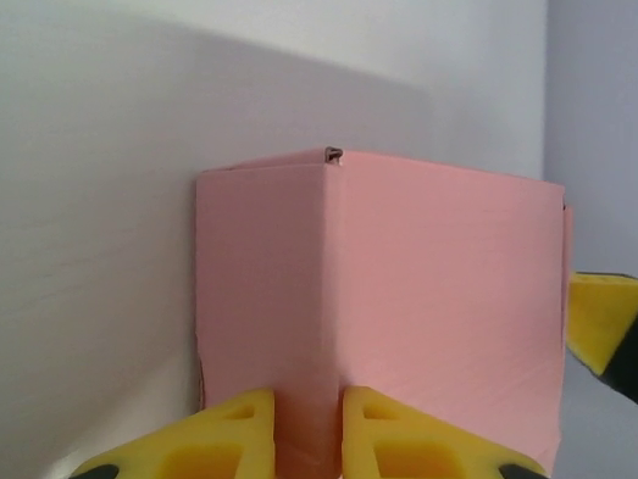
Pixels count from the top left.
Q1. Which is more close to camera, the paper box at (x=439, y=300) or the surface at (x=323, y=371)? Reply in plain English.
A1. Of the paper box at (x=439, y=300) and the surface at (x=323, y=371), the camera is closer to the surface at (x=323, y=371).

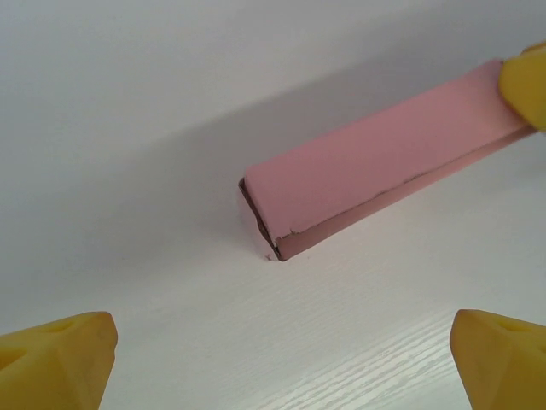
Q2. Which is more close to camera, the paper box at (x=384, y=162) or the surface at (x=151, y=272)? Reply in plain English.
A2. Of the paper box at (x=384, y=162) and the surface at (x=151, y=272), the camera is closer to the paper box at (x=384, y=162).

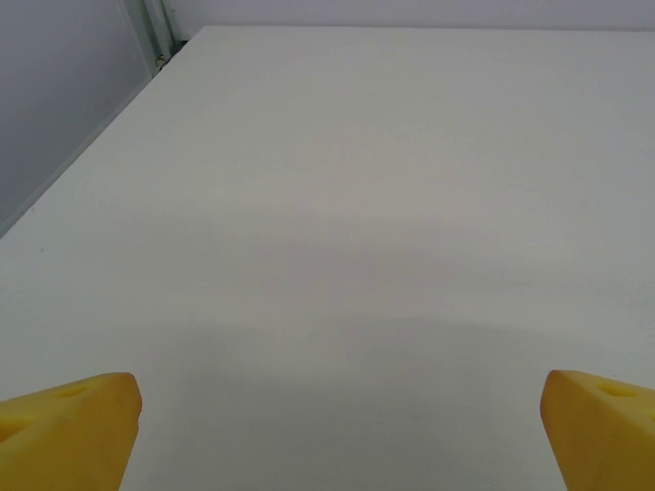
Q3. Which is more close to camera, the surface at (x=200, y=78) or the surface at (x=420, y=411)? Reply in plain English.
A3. Of the surface at (x=200, y=78) and the surface at (x=420, y=411), the camera is closer to the surface at (x=420, y=411).

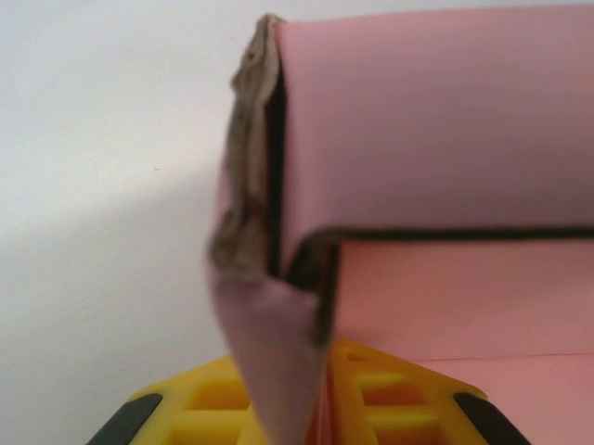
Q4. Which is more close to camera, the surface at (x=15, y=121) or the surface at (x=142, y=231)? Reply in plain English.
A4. Of the surface at (x=15, y=121) and the surface at (x=142, y=231), the camera is closer to the surface at (x=142, y=231).

